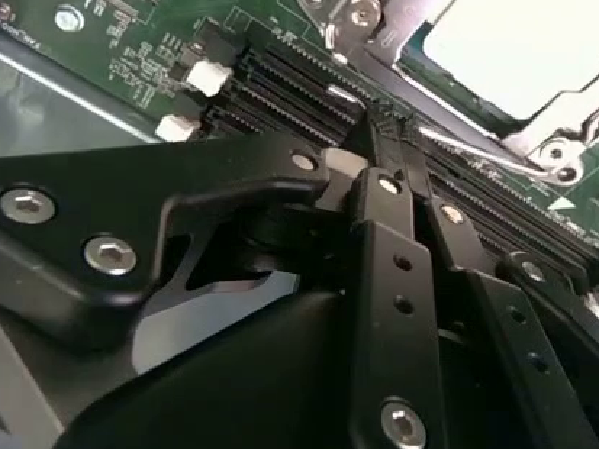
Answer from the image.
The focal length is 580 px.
Operator: Does the point at column 538, row 65 lie beyond 20 centimeters of the camera? Format: JSON
Robot: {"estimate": false}
Operator: I'm wondering how far the point at column 129, row 58 is from the point at column 546, row 149. Give it in centimeters. No need to be exact. Format: JSON
Robot: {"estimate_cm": 12}
Operator: Can you tell how far the point at column 546, row 149 is from the camera? Give it in centimeters. No need to be exact. Format: JSON
Robot: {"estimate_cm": 16}
Operator: From the viewpoint of this shot, is the point at column 166, row 168 under 4 centimeters away? Format: JSON
Robot: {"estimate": false}
